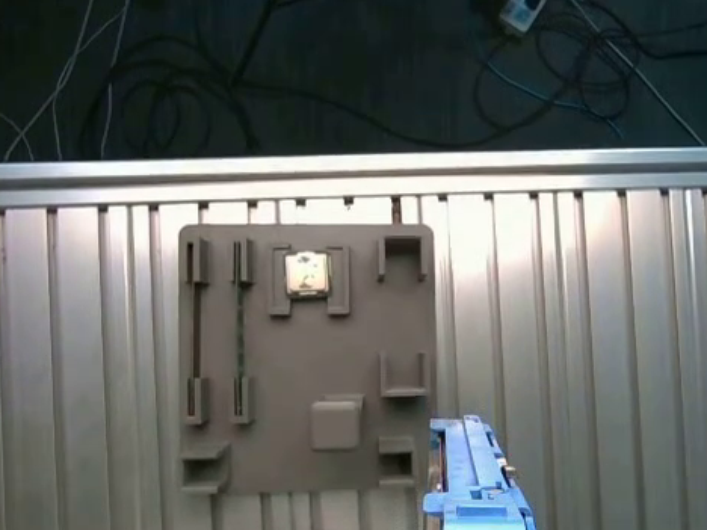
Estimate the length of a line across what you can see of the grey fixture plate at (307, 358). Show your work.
Real size ≈ 21.4 cm
Edges: (307, 227), (307, 489)
Size in pixels = 489 - 227 = 262 px
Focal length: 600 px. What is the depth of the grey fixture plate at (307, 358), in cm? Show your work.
Distance from the camera = focal length * real size / size in pixels = 600 * 21.4 / 262 = 49.0 cm
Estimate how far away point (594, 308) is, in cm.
52.1
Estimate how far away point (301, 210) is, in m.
0.502
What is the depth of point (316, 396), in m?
0.486
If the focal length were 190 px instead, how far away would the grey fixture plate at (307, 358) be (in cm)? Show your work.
Distance from the camera = focal length * real size / size in pixels = 190 * 21.4 / 262 = 15.5 cm
